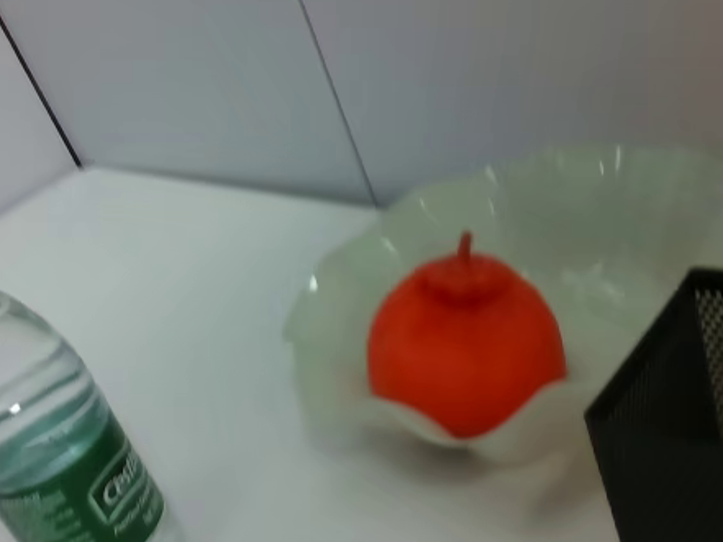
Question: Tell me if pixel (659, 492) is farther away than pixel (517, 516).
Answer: no

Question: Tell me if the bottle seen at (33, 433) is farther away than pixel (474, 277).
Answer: no

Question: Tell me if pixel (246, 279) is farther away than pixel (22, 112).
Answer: no

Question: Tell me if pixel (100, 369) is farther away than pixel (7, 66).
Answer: no

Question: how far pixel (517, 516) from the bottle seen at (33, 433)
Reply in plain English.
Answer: The distance is about 18.9 centimetres.

